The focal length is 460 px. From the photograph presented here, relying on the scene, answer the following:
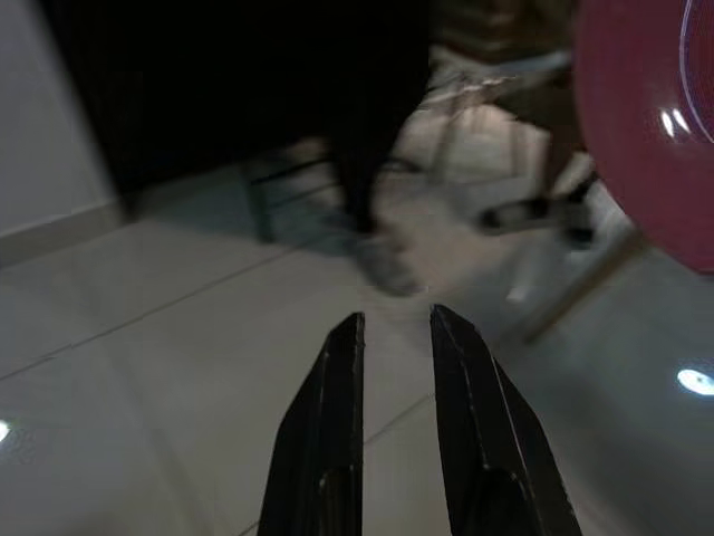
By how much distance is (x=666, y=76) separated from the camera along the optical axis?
0.193 metres

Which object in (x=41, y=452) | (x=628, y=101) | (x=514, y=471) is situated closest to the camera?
(x=514, y=471)

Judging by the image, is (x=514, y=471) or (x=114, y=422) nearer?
(x=514, y=471)

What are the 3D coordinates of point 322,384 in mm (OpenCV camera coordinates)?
(-7, 21, 79)

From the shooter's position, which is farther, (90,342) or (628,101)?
(90,342)

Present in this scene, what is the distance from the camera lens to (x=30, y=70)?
90.5cm

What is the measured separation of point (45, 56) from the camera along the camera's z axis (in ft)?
2.974

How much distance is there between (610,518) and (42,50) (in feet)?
4.520

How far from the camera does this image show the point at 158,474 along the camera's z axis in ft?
2.640

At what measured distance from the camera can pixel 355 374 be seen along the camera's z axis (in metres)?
0.082

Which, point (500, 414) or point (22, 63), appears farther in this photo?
point (22, 63)

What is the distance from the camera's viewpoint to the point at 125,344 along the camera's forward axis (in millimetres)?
946

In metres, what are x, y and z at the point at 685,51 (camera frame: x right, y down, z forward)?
(0.135, -0.088, 0.190)

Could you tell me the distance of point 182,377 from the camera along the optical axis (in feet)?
2.972

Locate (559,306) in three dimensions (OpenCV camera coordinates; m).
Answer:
(0.409, 0.087, 0.938)

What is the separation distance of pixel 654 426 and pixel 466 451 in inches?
40.56

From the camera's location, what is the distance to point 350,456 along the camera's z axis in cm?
6.7

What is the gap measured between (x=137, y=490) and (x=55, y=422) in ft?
0.699

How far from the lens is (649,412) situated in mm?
907

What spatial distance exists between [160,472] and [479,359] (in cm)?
89.0

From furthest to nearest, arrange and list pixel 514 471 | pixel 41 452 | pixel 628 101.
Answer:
pixel 41 452 → pixel 628 101 → pixel 514 471

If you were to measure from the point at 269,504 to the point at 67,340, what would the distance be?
1.071 m

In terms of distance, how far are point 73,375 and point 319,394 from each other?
3.326ft
